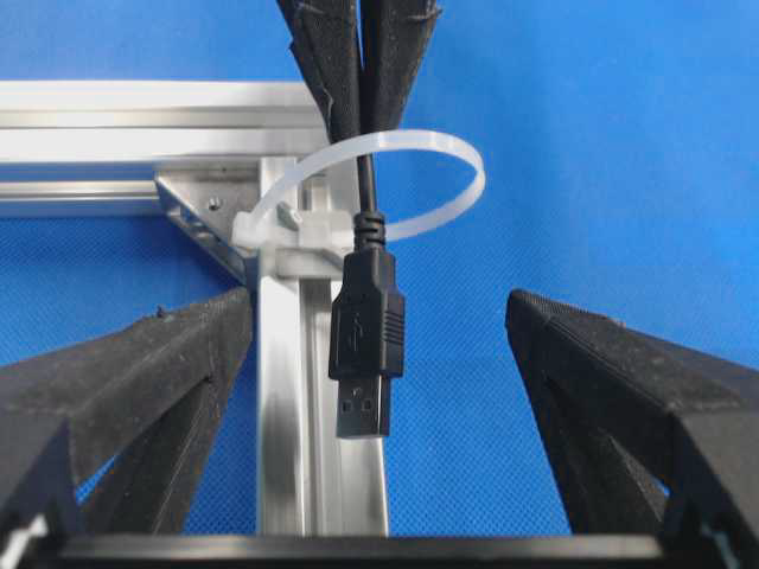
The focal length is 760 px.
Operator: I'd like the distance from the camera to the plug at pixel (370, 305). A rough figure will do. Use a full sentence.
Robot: Judging by eye, the plug at pixel (370, 305) is 161 millimeters from the camera.
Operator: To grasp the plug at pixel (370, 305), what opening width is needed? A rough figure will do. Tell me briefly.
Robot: For the plug at pixel (370, 305), the width is 16 millimeters.
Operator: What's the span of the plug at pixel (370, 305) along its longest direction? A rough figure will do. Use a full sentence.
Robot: The longest visible dimension of the plug at pixel (370, 305) is 50 millimeters.
